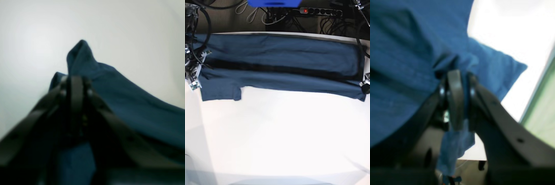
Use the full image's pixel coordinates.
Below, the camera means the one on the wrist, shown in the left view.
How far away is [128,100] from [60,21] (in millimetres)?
141

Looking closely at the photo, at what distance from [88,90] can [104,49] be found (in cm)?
12.3

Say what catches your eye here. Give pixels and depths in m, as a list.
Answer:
- shirt [136, 116]: 0.200 m

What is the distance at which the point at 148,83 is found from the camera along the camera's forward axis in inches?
9.42

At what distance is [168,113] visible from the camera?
22.2 centimetres

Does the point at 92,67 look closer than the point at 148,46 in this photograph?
Yes

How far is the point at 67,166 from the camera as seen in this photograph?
0.15 metres

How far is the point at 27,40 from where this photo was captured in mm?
158

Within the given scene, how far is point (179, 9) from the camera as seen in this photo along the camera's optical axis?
317 mm

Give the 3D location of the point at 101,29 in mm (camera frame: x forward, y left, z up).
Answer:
(213, -12, 94)

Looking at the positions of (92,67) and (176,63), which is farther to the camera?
(176,63)

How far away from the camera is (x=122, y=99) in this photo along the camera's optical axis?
19.7 centimetres

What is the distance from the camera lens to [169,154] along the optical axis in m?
0.21

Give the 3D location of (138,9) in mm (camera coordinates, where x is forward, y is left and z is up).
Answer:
(258, -79, 146)

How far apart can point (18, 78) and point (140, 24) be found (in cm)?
22.0

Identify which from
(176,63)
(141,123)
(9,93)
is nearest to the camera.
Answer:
(9,93)

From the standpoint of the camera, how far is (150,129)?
203 mm

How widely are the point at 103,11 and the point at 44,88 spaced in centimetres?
15.3
